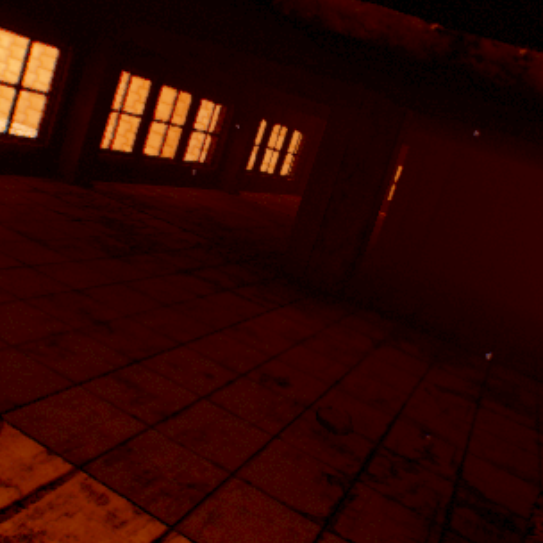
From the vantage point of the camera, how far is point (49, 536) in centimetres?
252

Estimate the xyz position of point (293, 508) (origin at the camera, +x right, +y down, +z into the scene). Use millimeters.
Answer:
(133, 1205, 3131)

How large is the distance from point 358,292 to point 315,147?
1055 cm

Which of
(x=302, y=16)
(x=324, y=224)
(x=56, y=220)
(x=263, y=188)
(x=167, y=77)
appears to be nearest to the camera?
(x=302, y=16)

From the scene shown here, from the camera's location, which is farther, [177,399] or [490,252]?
[490,252]

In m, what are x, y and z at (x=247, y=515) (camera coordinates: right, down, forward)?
(-0.10, 1.17, 2.98)

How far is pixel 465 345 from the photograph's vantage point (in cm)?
714

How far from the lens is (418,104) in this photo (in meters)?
5.84

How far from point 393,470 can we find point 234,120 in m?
10.8

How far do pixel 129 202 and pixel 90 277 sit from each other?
3.87 m

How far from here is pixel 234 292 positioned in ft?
20.8

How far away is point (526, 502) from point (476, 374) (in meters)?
2.39

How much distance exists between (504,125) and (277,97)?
799 cm

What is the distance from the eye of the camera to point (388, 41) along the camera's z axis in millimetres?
3441

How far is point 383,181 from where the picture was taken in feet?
23.1

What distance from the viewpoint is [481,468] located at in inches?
163

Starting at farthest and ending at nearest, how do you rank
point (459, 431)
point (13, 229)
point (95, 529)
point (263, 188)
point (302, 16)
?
point (263, 188), point (13, 229), point (459, 431), point (302, 16), point (95, 529)

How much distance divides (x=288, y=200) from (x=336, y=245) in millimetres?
8689

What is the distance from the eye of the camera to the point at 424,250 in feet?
38.6

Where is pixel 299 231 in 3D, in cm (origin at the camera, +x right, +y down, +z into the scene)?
(39, -57, 753)

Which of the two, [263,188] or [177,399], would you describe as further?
[263,188]

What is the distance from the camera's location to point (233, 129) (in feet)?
43.8

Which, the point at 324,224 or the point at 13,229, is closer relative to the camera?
the point at 13,229
